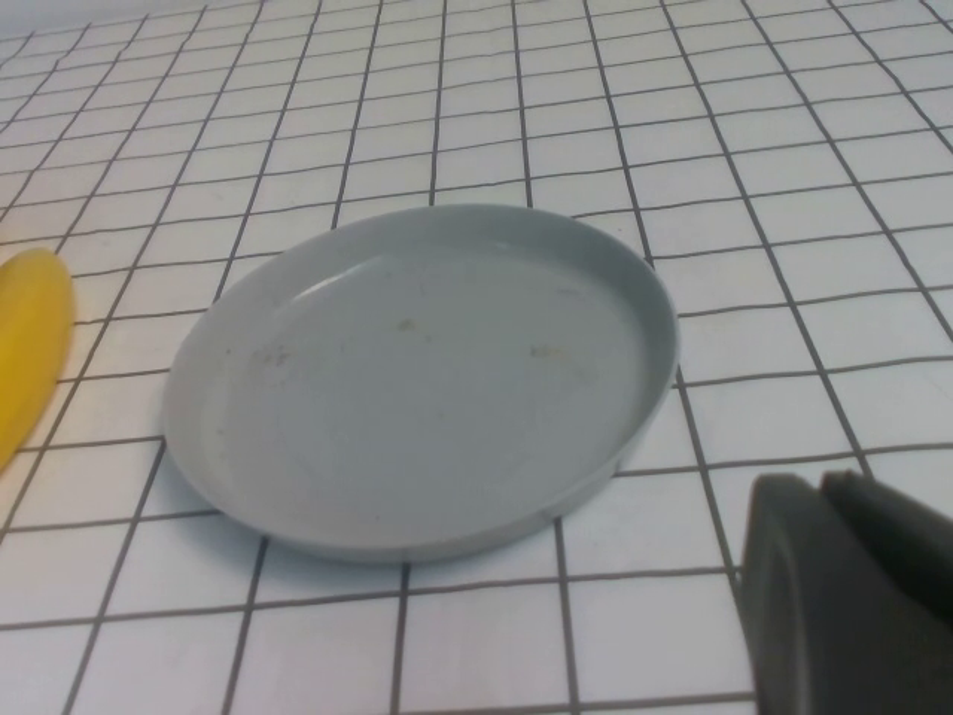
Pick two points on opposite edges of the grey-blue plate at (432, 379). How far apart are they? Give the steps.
True size: about 18.3 cm
Opposite edges: (165, 414), (677, 354)
Size in pixels = sqrt((677 - 165)^2 + (414 - 354)^2) = 516 px
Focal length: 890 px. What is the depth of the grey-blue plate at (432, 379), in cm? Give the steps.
Depth = focal length * true size / size in pixels = 890 * 18.3 / 516 = 31.6 cm
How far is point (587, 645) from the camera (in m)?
0.252
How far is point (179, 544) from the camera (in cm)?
29.5
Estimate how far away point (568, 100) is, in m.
0.499
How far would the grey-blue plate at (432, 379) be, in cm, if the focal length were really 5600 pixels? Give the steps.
Depth = focal length * true size / size in pixels = 5600 * 18.3 / 516 = 198.6 cm
